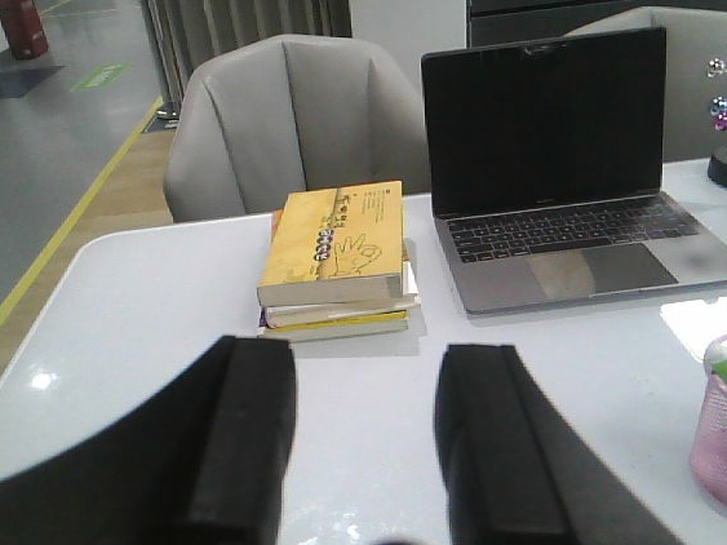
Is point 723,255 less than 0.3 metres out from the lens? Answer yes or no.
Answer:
No
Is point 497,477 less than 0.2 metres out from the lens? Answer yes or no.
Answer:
Yes
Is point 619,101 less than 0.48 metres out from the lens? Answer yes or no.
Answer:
No
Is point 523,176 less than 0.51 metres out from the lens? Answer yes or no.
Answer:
No
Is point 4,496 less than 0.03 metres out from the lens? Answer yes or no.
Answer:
No
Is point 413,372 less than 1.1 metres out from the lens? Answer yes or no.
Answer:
Yes
